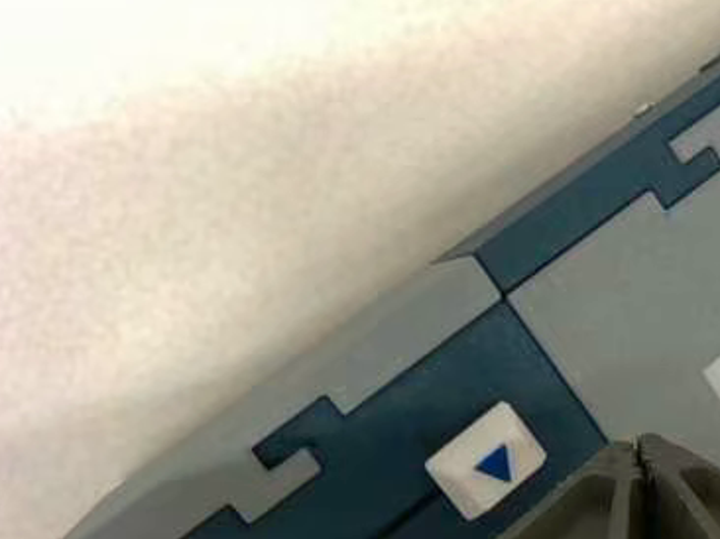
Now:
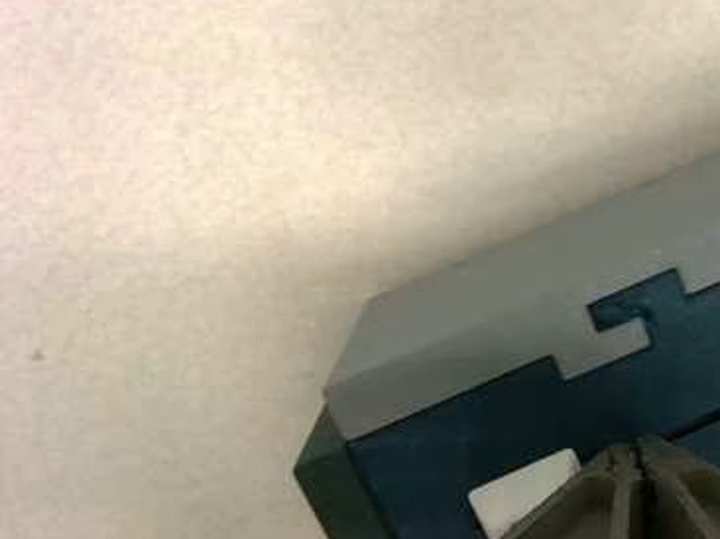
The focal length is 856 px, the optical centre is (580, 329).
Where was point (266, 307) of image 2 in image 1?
[7, 531]
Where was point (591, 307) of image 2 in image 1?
[255, 450]
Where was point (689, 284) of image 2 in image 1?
[343, 405]
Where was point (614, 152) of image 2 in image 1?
[324, 298]
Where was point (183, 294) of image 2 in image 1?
out of view
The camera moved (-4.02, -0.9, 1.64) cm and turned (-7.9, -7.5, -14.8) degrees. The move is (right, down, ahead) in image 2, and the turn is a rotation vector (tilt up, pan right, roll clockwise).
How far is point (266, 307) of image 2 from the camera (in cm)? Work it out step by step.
Same point in image 1: (7, 531)
Lens distortion: small
Without the rotation = (7, 531) rotated by (7.9, 7.5, 14.8) degrees = (147, 275)
Disparity in x = 147 - 266 = -119 px
Pixels from centre = 147 - 580 = -433 px
Depth = (focal length · move right - pixels from centre · move ahead) / disparity = (856 · (-4.02) - (-433) · 1.64) / (-119) = (-3441.12 - (-710.12)) / (-119) = -2731 / (-119) = 22.9 cm
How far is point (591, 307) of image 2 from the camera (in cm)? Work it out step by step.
Same point in image 1: (255, 450)
Lens distortion: small
Without the rotation = (255, 450) rotated by (7.9, 7.5, 14.8) degrees = (374, 261)
Disparity in x = 374 - 591 = -217 px
Pixels from centre = 374 - 580 = -206 px
Depth = (focal length · move right - pixels from centre · move ahead) / disparity = (856 · (-4.02) - (-206) · 1.64) / (-217) = (-3441.12 - (-337.84)) / (-217) = -3103.28 / (-217) = 14.3 cm
